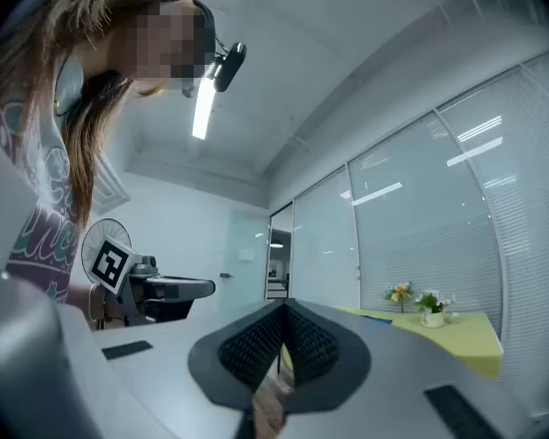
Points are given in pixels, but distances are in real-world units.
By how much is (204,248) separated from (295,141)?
8.198ft

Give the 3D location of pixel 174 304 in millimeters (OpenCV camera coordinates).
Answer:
(-143, 118, 174)

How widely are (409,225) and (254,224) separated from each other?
257.6 centimetres

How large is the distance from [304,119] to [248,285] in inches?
119.71

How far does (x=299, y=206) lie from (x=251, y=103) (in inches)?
69.82

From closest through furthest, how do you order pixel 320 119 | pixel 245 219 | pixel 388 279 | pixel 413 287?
1. pixel 413 287
2. pixel 388 279
3. pixel 320 119
4. pixel 245 219

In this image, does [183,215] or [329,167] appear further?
[183,215]

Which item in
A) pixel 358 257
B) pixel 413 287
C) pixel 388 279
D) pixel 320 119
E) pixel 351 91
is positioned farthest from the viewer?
pixel 320 119

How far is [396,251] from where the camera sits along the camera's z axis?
0.95 meters

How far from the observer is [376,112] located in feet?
4.34

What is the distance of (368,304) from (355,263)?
0.39 metres

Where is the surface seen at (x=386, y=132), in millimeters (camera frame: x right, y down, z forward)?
(1137, -914, 1194)

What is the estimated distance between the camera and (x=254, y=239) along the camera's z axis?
115.22 inches

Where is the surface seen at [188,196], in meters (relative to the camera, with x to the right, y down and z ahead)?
(-1.602, -0.440, 2.594)

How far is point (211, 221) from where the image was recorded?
8.718 feet

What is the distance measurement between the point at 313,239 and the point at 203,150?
2813 millimetres

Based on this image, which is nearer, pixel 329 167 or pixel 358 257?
pixel 358 257

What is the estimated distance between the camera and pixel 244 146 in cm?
280.7

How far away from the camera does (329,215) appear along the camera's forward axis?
172.7 cm

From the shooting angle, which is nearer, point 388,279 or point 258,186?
point 388,279

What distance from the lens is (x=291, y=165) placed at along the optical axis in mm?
2852

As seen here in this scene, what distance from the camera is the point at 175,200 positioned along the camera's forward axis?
2.46 m

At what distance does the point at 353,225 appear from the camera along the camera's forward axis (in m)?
1.39
